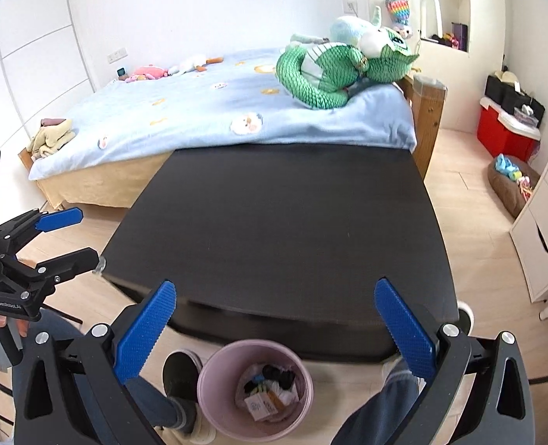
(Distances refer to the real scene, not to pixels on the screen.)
Euclidean distance the point at (91, 181) to the point at (259, 263): 89cm.
depth of the point at (349, 76): 50cm.
the point at (259, 263) z distance from camera: 33cm.
